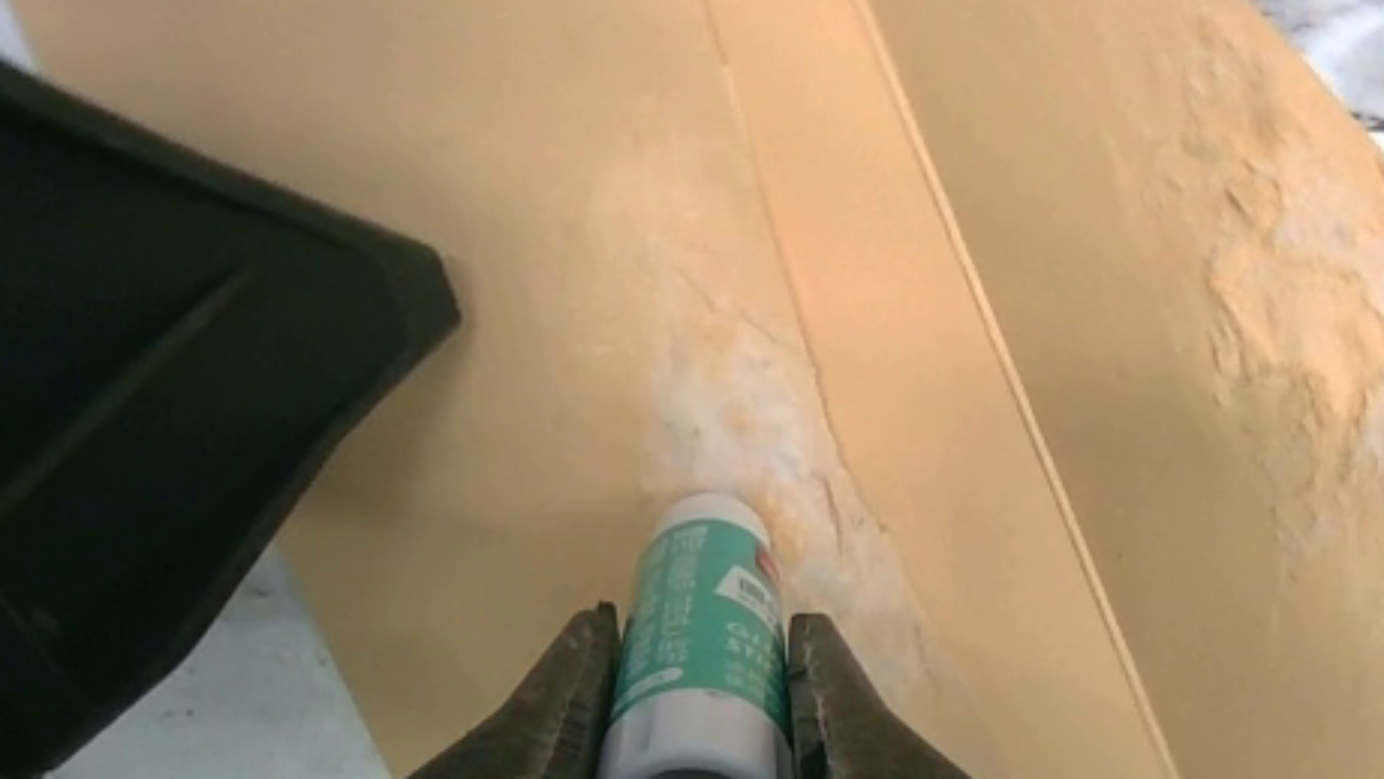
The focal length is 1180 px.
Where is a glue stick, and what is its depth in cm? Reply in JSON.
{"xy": [690, 765], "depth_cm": 10.6}
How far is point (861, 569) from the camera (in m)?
0.177
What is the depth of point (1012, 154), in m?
0.170
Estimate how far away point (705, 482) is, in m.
0.174
